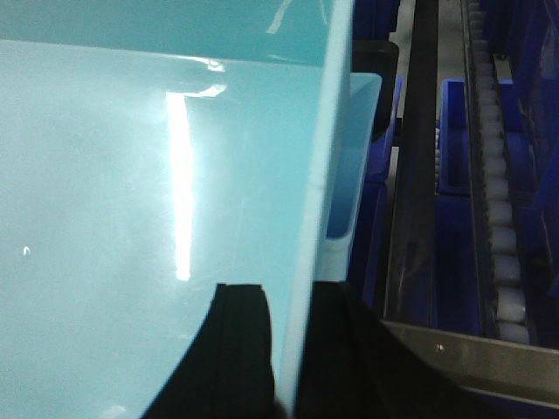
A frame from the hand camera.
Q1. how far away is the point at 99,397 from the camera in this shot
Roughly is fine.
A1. About 7 inches.

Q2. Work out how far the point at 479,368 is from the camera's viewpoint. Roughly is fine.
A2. About 13 inches.

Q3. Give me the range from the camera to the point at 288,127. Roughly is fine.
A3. About 9 inches.

